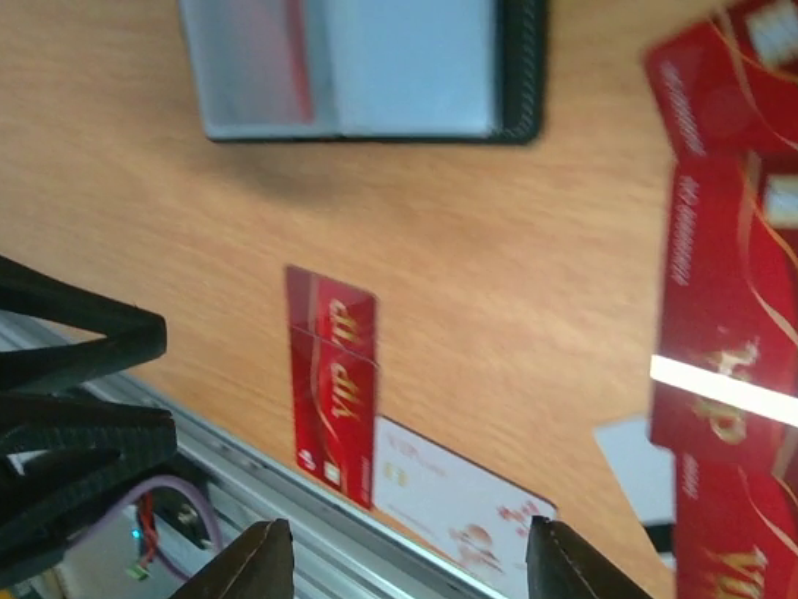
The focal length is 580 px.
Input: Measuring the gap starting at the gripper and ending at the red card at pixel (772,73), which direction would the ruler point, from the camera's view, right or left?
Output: right
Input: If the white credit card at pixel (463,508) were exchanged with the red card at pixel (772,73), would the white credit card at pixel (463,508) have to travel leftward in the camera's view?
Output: no
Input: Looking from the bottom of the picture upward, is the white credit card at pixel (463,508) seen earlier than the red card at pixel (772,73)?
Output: yes
